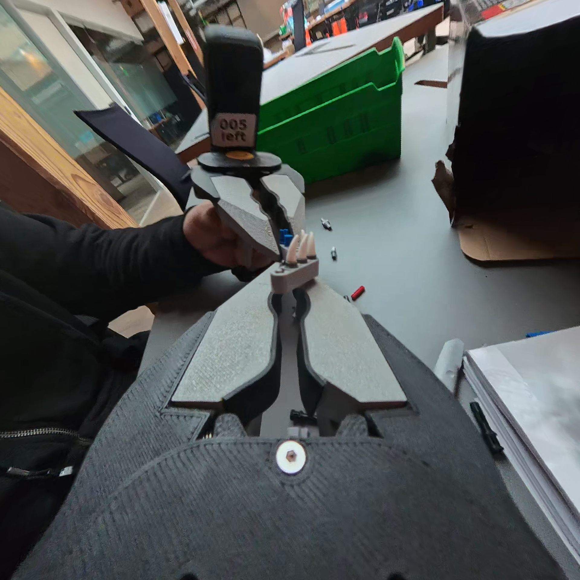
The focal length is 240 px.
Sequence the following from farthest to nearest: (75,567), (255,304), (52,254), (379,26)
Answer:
(379,26), (52,254), (255,304), (75,567)

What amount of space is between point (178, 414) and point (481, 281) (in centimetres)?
22.4

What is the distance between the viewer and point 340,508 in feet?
0.14

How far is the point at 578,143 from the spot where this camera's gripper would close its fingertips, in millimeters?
271

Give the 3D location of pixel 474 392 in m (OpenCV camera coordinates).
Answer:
(0.113, 0.063, 0.149)

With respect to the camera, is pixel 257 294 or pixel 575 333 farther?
pixel 575 333

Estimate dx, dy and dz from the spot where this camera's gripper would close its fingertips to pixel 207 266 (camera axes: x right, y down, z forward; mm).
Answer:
(-105, -16, 157)

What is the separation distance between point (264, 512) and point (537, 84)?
326mm

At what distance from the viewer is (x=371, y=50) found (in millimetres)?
412

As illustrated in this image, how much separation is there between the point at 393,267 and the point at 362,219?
0.10 meters

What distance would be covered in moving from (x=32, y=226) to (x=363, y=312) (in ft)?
1.39

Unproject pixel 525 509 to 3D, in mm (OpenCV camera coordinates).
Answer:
(110, 103, 114)

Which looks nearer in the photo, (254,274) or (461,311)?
(461,311)

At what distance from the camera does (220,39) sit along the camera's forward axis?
171mm

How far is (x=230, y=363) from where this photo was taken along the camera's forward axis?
0.244 feet

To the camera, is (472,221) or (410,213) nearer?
(472,221)

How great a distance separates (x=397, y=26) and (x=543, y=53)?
708 millimetres

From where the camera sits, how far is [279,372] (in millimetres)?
80

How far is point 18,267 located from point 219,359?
37.6cm

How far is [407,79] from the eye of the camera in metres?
0.56

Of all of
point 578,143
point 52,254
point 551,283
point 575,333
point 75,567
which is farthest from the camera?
point 52,254

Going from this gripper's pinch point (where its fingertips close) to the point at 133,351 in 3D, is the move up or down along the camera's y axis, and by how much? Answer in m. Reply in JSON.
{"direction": "down", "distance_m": 0.105}

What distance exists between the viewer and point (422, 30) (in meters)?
0.60

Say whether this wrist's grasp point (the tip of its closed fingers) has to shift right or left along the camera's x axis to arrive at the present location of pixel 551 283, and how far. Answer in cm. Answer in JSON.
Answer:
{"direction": "right", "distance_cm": 18.3}

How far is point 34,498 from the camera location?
233mm

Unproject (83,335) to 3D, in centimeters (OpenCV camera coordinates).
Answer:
(-26.9, 6.0, 31.8)

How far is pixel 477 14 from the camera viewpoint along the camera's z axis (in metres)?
0.16
